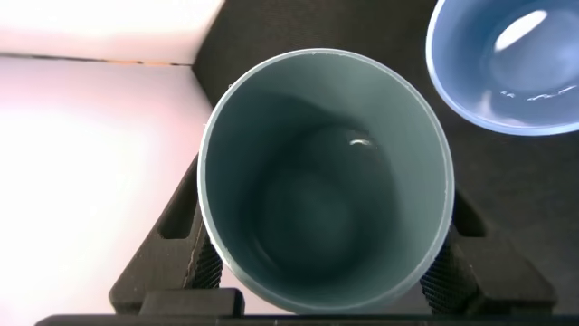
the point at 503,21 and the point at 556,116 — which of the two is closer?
the point at 556,116

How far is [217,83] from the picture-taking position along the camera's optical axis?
39.3 cm

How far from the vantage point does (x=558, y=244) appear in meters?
0.196

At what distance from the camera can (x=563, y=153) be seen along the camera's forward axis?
0.186 meters

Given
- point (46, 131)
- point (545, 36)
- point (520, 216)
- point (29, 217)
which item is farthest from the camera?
point (46, 131)

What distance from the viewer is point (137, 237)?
0.291 metres

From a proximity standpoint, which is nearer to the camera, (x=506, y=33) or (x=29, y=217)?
(x=506, y=33)

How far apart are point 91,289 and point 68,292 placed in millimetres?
17

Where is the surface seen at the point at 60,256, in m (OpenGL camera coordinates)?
(-0.198, -0.084, -0.256)

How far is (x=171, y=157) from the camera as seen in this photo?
0.350 meters

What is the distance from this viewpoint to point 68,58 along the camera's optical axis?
1.155 ft

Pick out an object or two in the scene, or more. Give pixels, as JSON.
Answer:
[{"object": "tumbler", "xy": [327, 181]}]

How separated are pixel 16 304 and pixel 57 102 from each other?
0.669 ft

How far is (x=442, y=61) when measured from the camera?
0.144 metres

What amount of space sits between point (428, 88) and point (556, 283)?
0.163 meters

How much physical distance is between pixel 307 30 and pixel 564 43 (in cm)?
19.6

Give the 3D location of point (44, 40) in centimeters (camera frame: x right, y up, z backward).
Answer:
(-26.5, 13.5, -32.0)

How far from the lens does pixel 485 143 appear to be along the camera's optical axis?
21.1 cm
